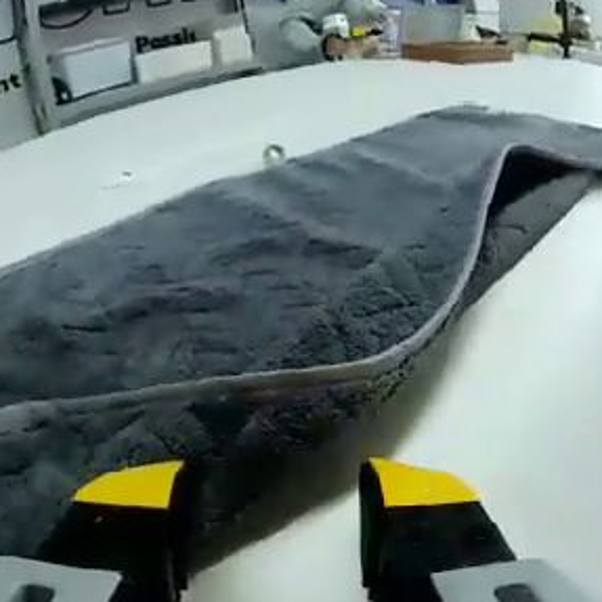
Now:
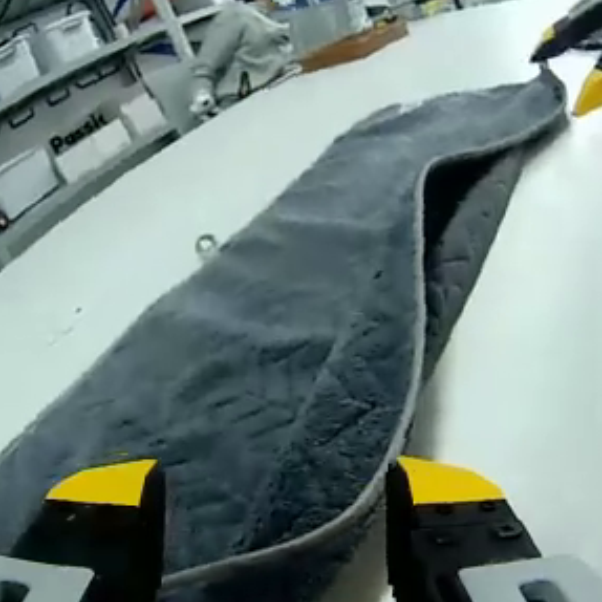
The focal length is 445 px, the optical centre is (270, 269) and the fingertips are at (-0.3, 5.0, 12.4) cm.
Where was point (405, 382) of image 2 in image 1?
[445, 294]
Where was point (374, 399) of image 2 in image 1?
[413, 299]
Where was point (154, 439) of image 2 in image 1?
[176, 286]
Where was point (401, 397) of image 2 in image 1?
[438, 304]
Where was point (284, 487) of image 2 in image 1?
[306, 342]
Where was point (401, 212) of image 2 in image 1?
[475, 175]
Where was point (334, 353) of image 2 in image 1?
[384, 254]
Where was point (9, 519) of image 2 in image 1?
out of view
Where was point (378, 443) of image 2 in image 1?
[406, 334]
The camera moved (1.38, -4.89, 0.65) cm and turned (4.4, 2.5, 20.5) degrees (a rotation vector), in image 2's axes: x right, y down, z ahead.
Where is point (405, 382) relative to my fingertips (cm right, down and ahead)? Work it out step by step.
Same point in image 1: (445, 294)
Lens distortion: too large to triangulate
Depth by eye ≈ 17.8 cm
Right of the camera ≈ 5.7 cm
Down from the camera ≈ 4.8 cm
Offset = (right, down, depth) - fingertips = (5.7, 4.8, 17.8) - (-0.3, 5.0, 12.4) = (6.0, -0.2, 5.4) cm
Would closing now pinch that exact spot? no
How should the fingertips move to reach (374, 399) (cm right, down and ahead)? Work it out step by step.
Same point in image 1: (413, 299)
Lens distortion: small
Without the rotation = (413, 299) rotated by (-4.4, -2.5, -20.5) degrees = (400, 284)
Shift in y = 284 - 399 = -115 px
Pixels from centre = 284 - 269 = 15 px
Depth = (focal length · move down - pixels from centre · move ahead) / shift = (445 · (-4.89) - 15 · 0.65) / (-115) = (-2176.05 - 9.75) / (-115) = -2185.8 / (-115) = 19.0 cm
Right of the camera ≈ 4.6 cm
Down from the camera ≈ 5.8 cm
Offset = (right, down, depth) - fingertips = (4.6, 5.8, 19.0) - (-0.3, 5.0, 12.4) = (4.9, 0.8, 6.6) cm
Would closing now pinch that exact spot? no
